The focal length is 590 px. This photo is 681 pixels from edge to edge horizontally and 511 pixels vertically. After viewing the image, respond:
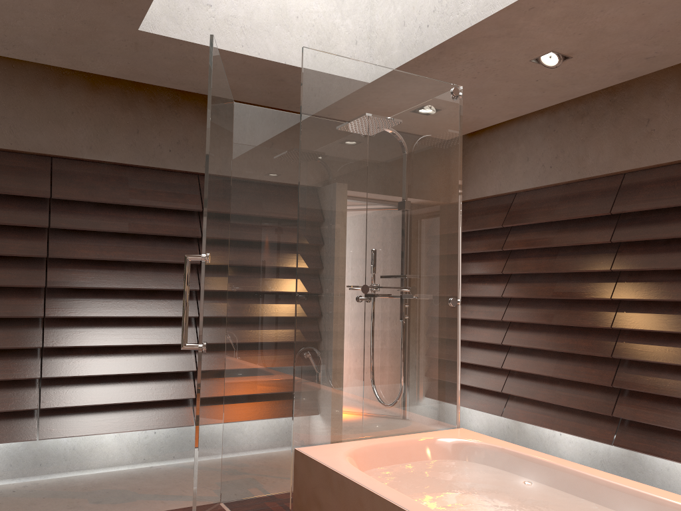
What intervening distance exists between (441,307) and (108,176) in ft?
8.23

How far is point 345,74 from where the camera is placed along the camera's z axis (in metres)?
2.65

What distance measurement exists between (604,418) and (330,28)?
10.3 ft

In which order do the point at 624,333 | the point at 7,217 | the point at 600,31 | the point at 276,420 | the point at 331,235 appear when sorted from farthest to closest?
the point at 624,333 → the point at 7,217 → the point at 276,420 → the point at 600,31 → the point at 331,235

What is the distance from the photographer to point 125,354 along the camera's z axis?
157 inches

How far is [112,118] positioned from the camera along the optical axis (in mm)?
4026

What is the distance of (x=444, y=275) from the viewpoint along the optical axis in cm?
288

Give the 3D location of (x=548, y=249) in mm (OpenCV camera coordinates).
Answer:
(1582, -48, 4474)

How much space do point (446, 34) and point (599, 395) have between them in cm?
257

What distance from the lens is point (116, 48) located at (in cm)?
336

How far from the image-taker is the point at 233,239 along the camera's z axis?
10.8 feet

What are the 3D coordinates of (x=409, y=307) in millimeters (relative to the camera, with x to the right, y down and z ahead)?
(322, 241, 2762)

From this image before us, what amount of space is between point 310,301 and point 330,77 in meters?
0.99

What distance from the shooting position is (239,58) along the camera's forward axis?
3.45 metres

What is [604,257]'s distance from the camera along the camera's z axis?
4.00 m

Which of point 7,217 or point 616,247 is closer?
point 7,217

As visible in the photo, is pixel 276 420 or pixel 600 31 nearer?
pixel 600 31

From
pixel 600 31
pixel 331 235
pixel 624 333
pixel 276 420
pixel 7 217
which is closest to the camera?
pixel 331 235

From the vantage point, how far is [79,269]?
3867 mm

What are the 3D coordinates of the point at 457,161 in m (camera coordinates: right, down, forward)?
(0.58, -0.47, 2.95)

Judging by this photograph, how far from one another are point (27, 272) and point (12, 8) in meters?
1.58

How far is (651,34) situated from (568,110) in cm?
133
